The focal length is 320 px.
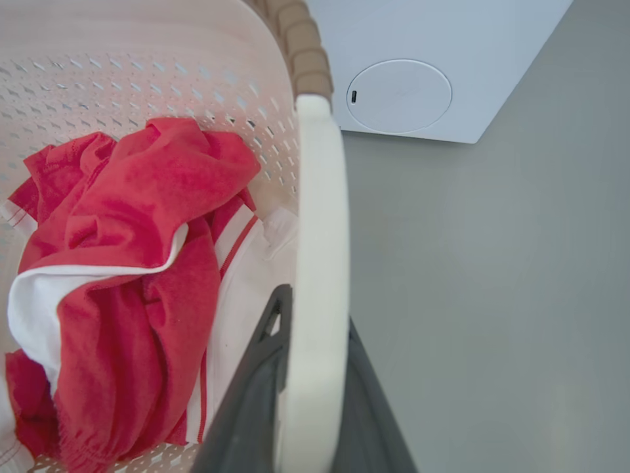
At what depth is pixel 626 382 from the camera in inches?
12.79

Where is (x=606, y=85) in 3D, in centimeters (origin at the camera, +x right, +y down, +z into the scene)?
(37.8, -19.7, 41.9)

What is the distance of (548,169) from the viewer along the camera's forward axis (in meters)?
0.396

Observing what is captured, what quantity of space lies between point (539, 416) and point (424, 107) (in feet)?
1.097

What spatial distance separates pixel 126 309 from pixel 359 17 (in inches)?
10.61

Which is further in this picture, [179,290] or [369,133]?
[369,133]

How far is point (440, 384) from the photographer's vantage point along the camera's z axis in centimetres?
34.2

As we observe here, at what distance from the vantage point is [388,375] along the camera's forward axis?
1.145 feet

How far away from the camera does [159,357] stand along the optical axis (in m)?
0.151

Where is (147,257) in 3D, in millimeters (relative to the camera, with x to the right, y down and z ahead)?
(-73, 9, 137)

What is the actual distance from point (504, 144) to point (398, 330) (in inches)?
10.43

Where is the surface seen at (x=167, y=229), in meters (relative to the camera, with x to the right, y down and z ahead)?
(-0.065, -0.003, 0.139)

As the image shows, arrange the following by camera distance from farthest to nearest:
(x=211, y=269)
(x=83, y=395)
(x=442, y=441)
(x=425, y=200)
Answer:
(x=425, y=200) > (x=442, y=441) > (x=211, y=269) > (x=83, y=395)

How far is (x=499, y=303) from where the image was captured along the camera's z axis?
359mm

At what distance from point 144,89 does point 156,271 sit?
118 millimetres

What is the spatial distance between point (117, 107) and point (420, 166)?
33.8cm

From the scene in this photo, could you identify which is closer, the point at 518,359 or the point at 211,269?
the point at 211,269

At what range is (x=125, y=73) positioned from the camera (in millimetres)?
178

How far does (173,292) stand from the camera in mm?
148

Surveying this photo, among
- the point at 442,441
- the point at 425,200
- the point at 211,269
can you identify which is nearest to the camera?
the point at 211,269

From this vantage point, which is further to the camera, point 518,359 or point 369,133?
point 369,133

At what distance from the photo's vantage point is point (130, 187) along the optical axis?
140 millimetres

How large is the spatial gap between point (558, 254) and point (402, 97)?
24.5 cm
